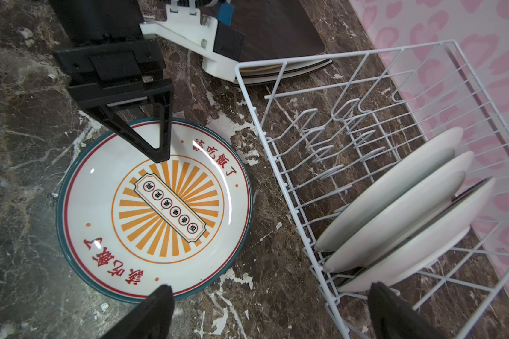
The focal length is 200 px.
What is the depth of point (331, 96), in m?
0.40
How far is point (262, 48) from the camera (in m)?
0.32
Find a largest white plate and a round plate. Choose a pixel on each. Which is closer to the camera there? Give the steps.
Largest white plate: at (434, 152), depth ≈ 16.3 cm
Round plate: at (153, 223), depth ≈ 23.7 cm
Compare the depths: 16.3 < 23.7
Answer: largest white plate
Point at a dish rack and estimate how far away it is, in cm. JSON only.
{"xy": [333, 145], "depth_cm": 36.5}
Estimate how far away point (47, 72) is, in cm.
25.0
